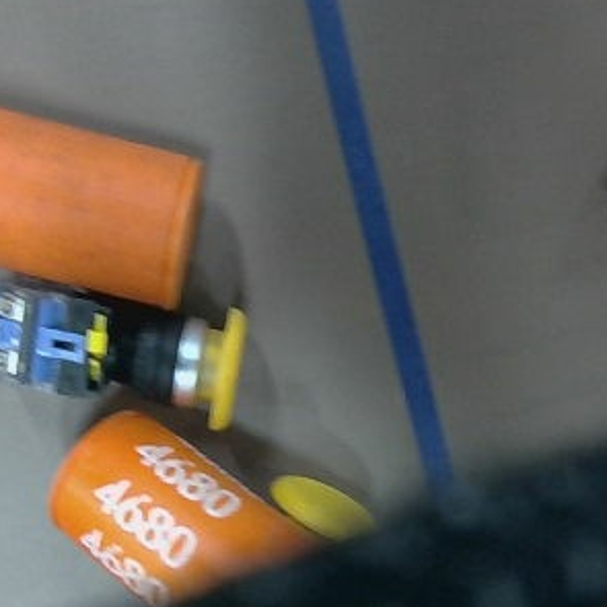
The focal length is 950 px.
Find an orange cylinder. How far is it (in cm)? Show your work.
Pixel: (3, 188)
Edges: (26, 272), (64, 127)
Apparent span = √((64 - 26)² + (272 - 127)²) = 150 px
Real span ≈ 4.3 cm
Depth = focal length × real span / apparent span = 950 × 4.3 / 150 = 27.2 cm
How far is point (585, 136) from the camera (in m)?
0.31
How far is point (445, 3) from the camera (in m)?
0.30
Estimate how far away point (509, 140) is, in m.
0.31
